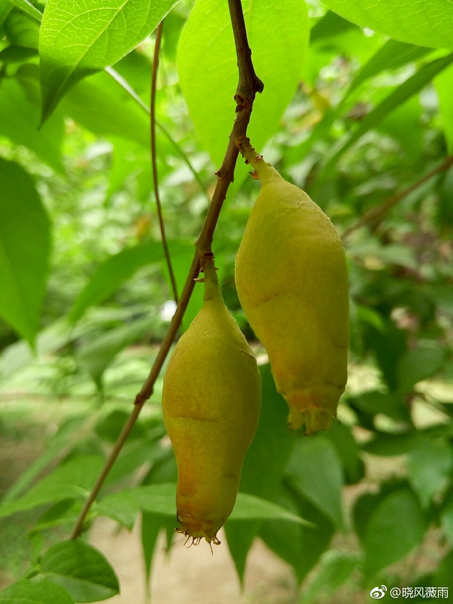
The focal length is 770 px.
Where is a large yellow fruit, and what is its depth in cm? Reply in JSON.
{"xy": [296, 296], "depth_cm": 10.5}
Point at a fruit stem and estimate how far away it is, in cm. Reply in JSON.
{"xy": [256, 161], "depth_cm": 11.8}
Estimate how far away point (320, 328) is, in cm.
10.4
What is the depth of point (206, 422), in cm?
11.0
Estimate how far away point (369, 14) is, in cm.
12.0
